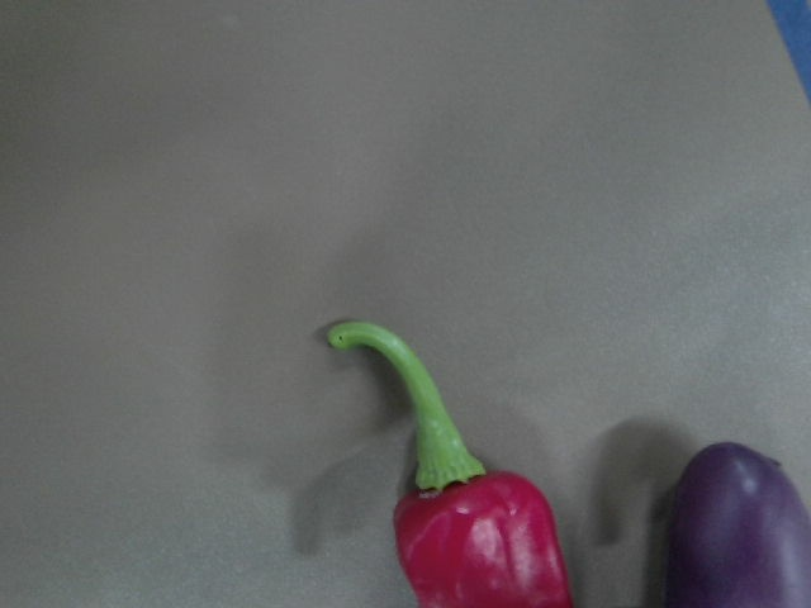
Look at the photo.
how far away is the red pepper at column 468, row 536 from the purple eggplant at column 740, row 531 6.5 cm
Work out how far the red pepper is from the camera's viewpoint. 13.9 cm
